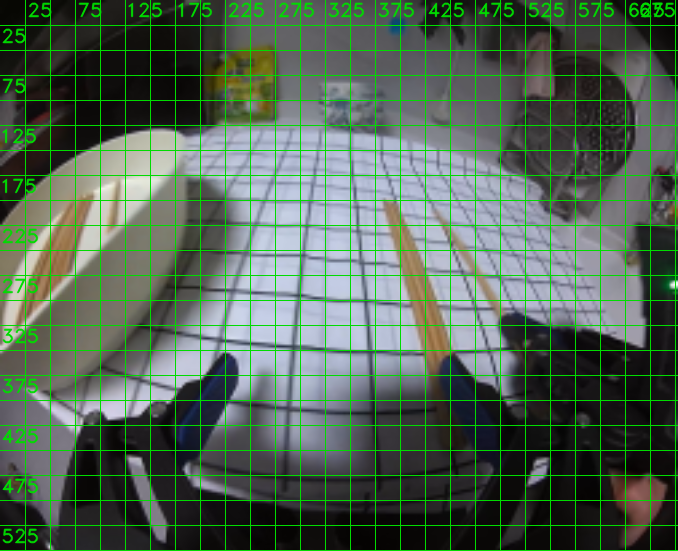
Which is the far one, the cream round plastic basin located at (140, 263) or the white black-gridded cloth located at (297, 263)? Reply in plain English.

Given the cream round plastic basin located at (140, 263) and the white black-gridded cloth located at (297, 263), the farther one from the lens is the white black-gridded cloth.

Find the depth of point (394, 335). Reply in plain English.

The image puts point (394, 335) at a depth of 16.7 centimeters.

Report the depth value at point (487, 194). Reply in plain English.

Looking through the camera, point (487, 194) is about 34.1 centimeters away.

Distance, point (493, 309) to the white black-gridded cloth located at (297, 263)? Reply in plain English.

A straight line from point (493, 309) to the white black-gridded cloth located at (297, 263) would be 16.8 centimeters long.

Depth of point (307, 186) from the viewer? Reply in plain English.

From the lens, point (307, 186) is about 27.3 centimeters away.

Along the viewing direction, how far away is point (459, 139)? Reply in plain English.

From the lens, point (459, 139) is about 48.0 centimeters away.

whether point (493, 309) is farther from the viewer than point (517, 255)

No

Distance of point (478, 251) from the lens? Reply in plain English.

From where the picture was taken, point (478, 251) is about 24.2 centimeters away.

